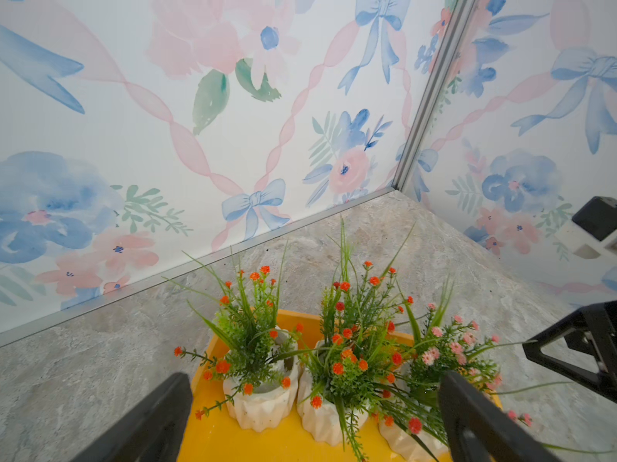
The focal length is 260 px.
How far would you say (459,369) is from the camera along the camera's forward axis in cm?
22.0

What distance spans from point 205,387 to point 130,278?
258mm

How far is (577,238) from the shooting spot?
0.229 metres

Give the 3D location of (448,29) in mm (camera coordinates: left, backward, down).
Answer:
(-322, -591, -435)

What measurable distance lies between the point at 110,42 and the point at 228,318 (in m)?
0.306

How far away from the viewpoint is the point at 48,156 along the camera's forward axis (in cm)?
30.6

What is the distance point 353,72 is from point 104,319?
1.883ft

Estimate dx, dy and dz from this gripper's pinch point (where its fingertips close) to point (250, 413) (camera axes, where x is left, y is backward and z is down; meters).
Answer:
(0.063, -0.175, 0.127)

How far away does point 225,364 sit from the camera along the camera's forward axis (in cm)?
21.1

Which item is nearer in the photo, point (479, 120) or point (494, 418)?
point (494, 418)

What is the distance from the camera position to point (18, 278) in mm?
349

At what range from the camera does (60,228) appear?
0.348 m

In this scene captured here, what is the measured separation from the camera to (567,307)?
0.513 meters

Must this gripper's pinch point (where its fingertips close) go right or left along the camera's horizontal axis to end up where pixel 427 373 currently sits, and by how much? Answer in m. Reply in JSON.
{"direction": "right", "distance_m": 0.102}

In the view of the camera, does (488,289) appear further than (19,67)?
Yes

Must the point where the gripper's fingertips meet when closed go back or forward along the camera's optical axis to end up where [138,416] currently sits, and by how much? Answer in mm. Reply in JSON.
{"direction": "back", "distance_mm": 24}

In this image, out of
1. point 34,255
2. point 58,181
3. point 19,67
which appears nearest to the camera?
point 19,67

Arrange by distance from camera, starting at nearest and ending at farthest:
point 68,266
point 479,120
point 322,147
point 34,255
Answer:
point 34,255 < point 68,266 < point 322,147 < point 479,120

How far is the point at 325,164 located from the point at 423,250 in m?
0.290

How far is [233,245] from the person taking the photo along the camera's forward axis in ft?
1.757

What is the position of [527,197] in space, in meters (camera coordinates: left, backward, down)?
(-0.505, -0.580, -0.072)

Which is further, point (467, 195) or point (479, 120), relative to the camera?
point (467, 195)

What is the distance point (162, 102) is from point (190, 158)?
80 mm

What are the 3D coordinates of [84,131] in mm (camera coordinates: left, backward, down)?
(263, -314, -110)

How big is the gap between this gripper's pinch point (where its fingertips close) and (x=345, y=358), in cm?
14.6

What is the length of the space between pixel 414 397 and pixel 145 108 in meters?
0.427

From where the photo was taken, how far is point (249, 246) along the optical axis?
53.7 cm
